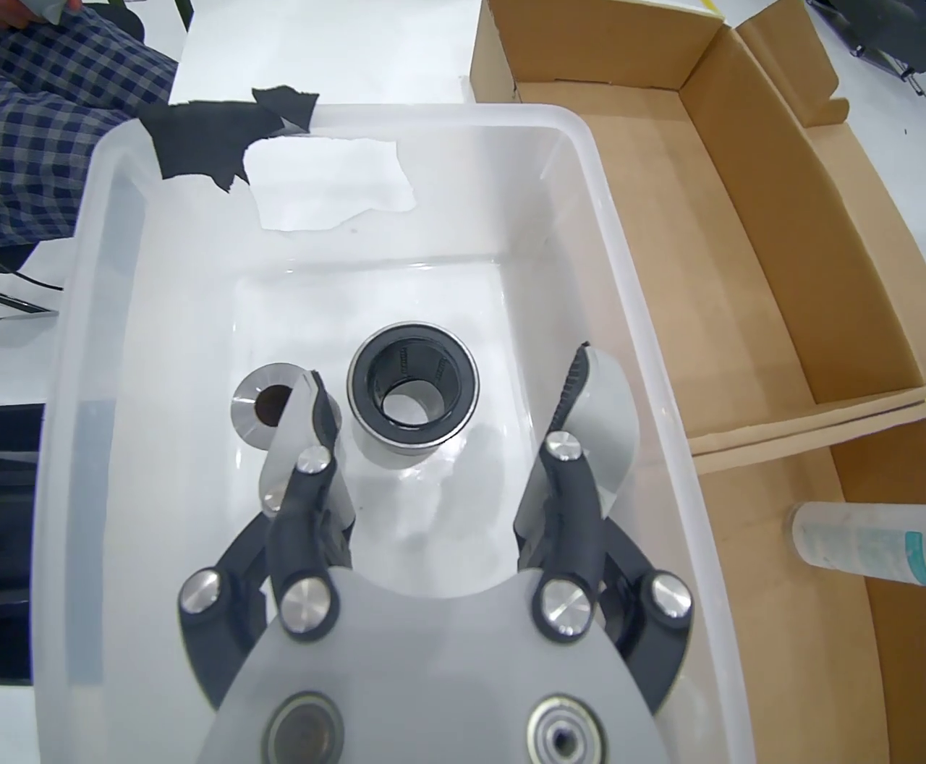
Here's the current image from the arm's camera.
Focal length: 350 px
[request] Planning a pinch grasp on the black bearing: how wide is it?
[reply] 2.0 inches.
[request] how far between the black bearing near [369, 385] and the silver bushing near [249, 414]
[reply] 2.1 inches.
